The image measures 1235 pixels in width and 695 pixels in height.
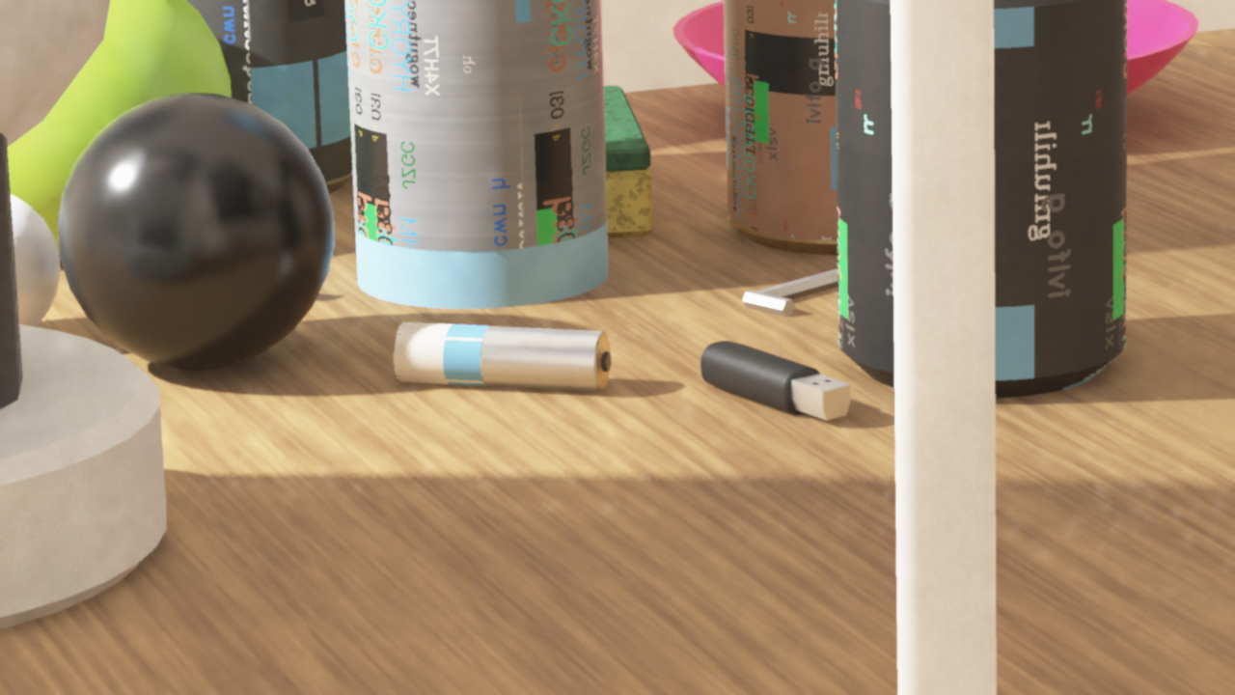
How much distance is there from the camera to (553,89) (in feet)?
3.554

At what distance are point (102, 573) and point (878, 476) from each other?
0.177 metres

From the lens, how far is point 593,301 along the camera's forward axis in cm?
109.5

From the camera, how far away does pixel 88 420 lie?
0.876 m

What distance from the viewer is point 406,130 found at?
1.084m

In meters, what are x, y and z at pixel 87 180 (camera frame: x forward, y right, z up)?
(1.018, -0.126, 0.039)

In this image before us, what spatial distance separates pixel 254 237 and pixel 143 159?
3.2 centimetres

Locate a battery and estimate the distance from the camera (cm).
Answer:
[502, 356], 101.2 cm

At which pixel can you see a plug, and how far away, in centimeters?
[774, 380], 98.9 centimeters

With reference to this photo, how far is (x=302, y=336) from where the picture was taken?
107.0cm

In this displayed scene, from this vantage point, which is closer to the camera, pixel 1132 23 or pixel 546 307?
pixel 546 307

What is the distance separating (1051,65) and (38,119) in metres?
0.230

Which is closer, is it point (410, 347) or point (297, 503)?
point (297, 503)

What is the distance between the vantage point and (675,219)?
46.40 inches

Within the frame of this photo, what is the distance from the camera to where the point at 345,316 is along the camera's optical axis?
3.569ft

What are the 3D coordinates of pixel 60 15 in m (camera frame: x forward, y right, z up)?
(0.883, -0.115, 0.068)

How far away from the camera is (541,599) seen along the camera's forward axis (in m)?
0.867

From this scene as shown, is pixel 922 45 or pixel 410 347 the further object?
pixel 410 347

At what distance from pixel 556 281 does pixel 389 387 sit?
0.286 feet
